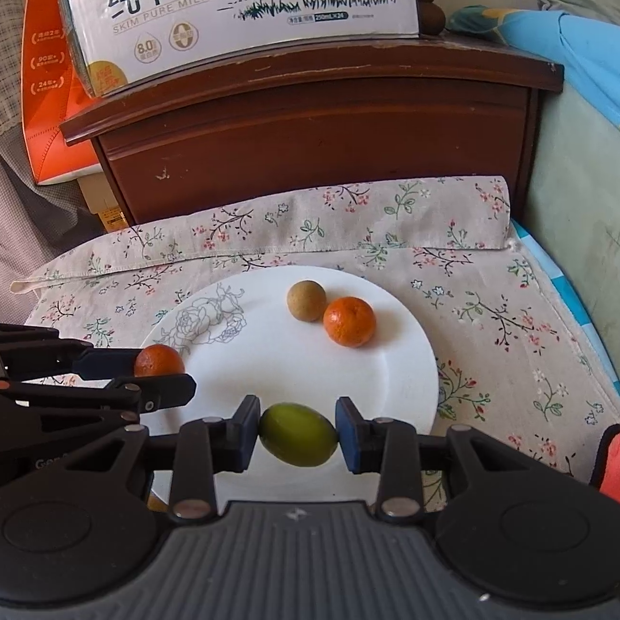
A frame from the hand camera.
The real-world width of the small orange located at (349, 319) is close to 3.4cm.
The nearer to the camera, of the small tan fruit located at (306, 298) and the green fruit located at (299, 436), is the green fruit.
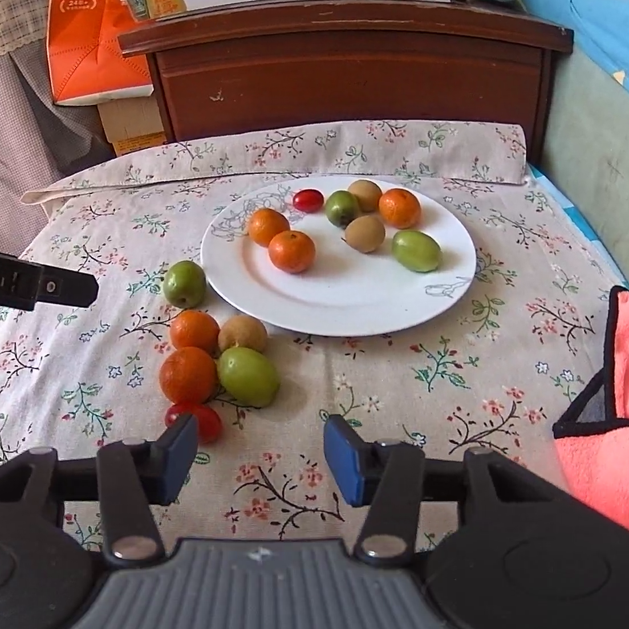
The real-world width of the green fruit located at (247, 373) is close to 3.7cm.
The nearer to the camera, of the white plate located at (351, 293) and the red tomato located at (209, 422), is the red tomato.
